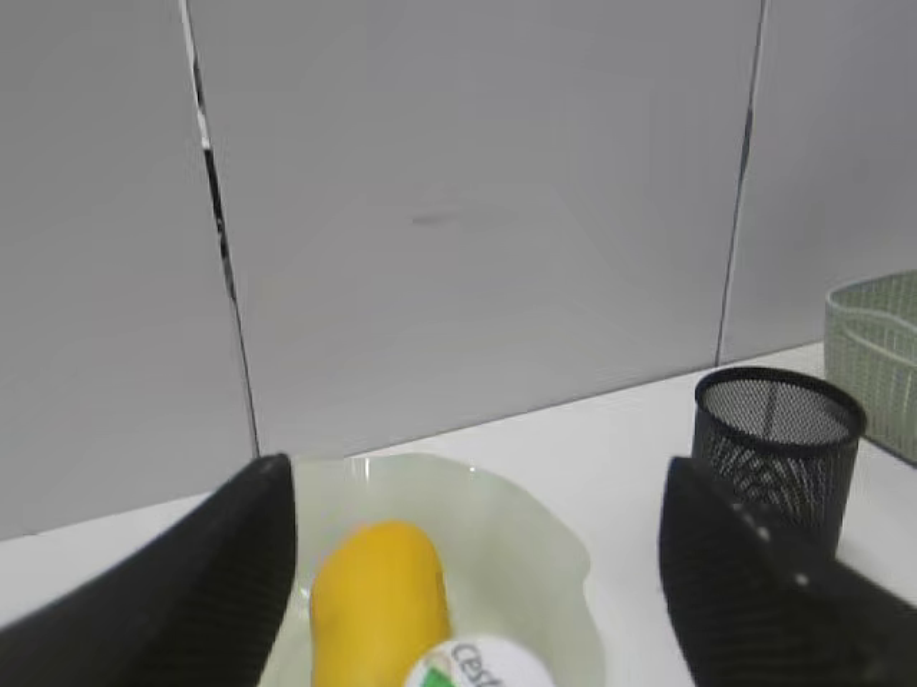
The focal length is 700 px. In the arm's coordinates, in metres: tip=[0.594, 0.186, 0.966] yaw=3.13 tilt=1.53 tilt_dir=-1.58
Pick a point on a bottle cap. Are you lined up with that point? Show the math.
Bottle cap: at (480, 667)
Where the gripper would land if lowered vertically: (469, 678)
Offset right in the image: about 0.002 m
Offset up in the image: about 0.003 m
Image right, in the arm's axes = (cos(yaw), sin(yaw)) = (cos(3.13), sin(3.13)) = (-1.000, 0.012)
Image up, in the arm's axes = (-sin(yaw), cos(yaw)) = (-0.012, -1.000)
Move = offset right * image right + offset up * image up = 0.002 * (-1.000, 0.012) + 0.003 * (-0.012, -1.000) = (-0.002, -0.003) m
Goal = tip + move = (0.594, 0.186) + (-0.002, -0.003) = (0.592, 0.183) m
Length of the move = sqrt((-0.002)^2 + (-0.003)^2) = 0.004 m
Lined up (within 0.02 m)? 0.004 < 0.02, so yes
